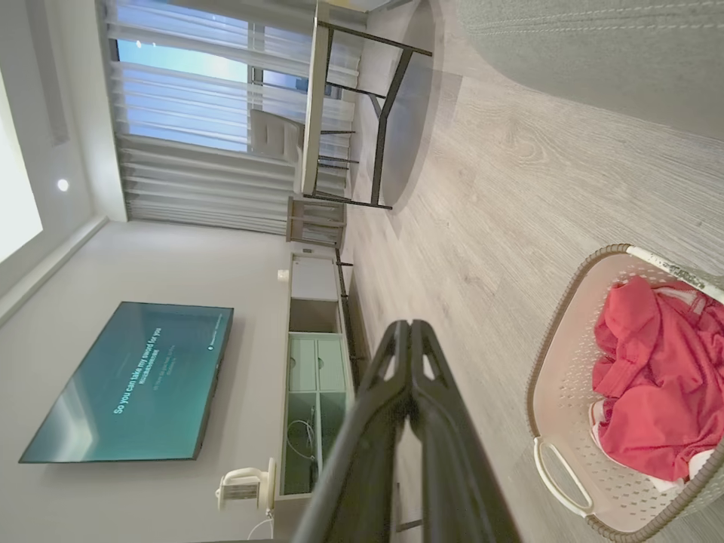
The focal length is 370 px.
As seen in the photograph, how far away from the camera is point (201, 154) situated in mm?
4059

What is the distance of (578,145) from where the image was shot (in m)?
0.64

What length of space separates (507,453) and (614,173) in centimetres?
62.8

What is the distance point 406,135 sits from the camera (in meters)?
1.78

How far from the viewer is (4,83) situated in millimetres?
2829

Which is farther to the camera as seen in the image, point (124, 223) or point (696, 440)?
point (124, 223)

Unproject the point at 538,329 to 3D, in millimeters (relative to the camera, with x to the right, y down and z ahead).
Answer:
(358, 118, 726)

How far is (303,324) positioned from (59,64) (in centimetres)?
309.3

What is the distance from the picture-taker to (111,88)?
146.20 inches

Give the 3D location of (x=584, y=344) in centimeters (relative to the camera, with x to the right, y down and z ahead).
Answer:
(30.7, 10.1, 48.5)

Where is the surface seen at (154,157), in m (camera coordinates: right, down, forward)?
(-2.090, -1.157, 4.047)

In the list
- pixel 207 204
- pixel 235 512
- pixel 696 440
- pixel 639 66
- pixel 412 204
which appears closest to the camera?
pixel 639 66

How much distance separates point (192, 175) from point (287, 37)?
170.6 centimetres

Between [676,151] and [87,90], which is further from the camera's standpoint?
[87,90]

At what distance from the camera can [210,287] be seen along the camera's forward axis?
361.1 cm

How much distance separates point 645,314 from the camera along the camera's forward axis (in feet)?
1.31

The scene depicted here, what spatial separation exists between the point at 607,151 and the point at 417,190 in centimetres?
103.2

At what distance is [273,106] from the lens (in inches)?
152.45

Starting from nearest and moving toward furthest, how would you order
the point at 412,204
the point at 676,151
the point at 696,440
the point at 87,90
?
the point at 696,440 → the point at 676,151 → the point at 412,204 → the point at 87,90

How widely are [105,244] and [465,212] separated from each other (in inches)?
158.61

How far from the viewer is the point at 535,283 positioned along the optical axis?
74.2cm

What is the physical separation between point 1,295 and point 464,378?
358.4cm

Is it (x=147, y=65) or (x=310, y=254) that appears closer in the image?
(x=310, y=254)
